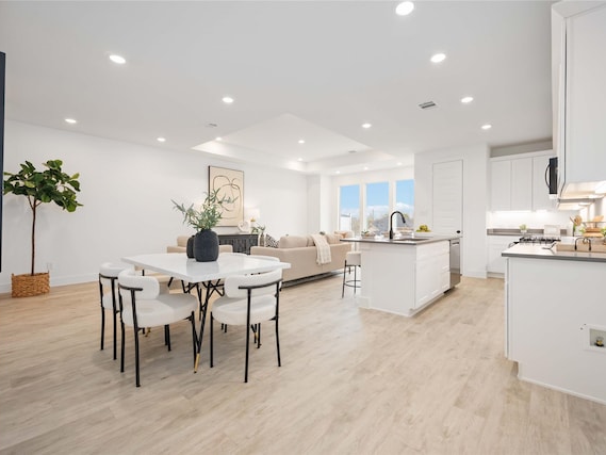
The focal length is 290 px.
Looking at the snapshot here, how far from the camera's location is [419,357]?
2.42m

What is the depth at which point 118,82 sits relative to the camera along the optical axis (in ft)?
11.9

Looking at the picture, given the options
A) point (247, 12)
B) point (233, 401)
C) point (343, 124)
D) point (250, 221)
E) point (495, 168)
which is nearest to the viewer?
point (233, 401)

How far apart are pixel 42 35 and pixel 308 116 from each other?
3.11 meters

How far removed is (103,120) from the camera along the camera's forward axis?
4962 mm

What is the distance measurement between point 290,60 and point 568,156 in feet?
8.34

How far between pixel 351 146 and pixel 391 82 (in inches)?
164

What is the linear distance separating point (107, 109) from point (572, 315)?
5.84m

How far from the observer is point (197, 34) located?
2.66m

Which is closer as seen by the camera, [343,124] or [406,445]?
[406,445]

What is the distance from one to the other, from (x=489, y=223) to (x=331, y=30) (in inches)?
215

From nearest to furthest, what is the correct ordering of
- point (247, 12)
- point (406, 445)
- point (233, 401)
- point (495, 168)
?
1. point (406, 445)
2. point (233, 401)
3. point (247, 12)
4. point (495, 168)

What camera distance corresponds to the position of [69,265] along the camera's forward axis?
5559 millimetres

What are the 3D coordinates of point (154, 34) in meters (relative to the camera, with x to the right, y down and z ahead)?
(-1.31, -1.72, 2.66)

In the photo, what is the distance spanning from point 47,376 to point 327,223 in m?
8.68

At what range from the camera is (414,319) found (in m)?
3.37

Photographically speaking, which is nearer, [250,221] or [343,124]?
[343,124]

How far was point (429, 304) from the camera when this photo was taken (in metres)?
3.90

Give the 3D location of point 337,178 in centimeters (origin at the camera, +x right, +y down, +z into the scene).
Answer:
(125, -176, 1043)

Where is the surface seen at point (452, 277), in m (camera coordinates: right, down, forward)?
(2.36, 0.79, 4.50)

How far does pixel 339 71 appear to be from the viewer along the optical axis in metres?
3.23

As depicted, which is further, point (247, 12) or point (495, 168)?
point (495, 168)

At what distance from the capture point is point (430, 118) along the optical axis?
4.61 meters
